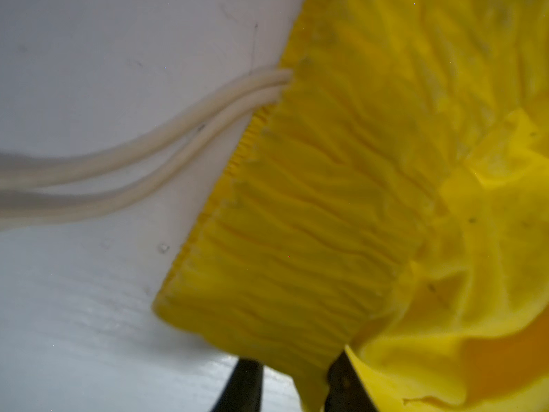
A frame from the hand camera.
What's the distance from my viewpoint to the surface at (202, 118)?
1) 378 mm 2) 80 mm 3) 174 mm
2
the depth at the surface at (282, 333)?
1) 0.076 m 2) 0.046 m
1
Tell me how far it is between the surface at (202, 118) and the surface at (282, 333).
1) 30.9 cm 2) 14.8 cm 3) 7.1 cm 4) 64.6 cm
3
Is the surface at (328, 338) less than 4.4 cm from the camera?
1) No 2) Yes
1
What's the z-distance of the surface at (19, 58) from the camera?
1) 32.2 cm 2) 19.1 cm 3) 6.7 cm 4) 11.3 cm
3
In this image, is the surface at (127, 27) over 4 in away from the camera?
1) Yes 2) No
2
